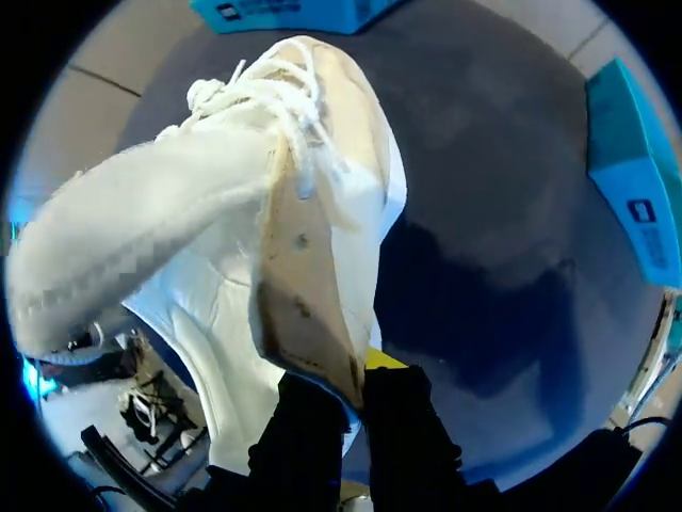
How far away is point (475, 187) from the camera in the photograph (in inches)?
8.09

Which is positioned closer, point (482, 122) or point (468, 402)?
point (482, 122)

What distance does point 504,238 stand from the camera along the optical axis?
8.10 inches

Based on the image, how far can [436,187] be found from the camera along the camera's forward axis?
211mm

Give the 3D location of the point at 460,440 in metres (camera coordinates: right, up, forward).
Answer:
(0.157, -0.266, 0.229)

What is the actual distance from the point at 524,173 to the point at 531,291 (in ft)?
0.463

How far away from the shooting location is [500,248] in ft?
0.679

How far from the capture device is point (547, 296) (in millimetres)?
202

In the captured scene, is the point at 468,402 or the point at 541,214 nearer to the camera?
the point at 541,214

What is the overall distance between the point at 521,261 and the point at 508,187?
0.281ft

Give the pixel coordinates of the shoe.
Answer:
(214, 213)

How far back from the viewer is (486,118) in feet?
0.641

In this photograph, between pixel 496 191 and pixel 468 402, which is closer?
pixel 496 191

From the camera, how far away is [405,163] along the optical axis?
0.213m

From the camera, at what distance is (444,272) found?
21.7 centimetres

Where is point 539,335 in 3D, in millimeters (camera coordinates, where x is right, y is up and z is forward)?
(238, -95, 206)

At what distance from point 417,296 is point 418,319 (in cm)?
2.6

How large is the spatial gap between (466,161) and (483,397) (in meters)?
0.291
